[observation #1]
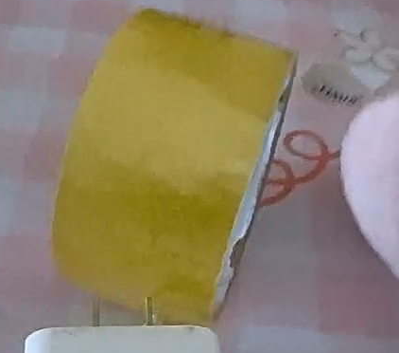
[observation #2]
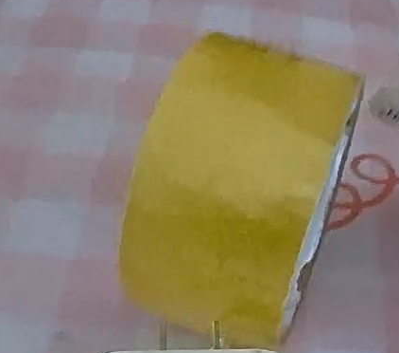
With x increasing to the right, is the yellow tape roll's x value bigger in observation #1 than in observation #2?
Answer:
no
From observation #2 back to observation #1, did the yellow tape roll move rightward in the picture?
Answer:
no
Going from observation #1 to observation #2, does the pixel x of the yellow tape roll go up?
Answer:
yes
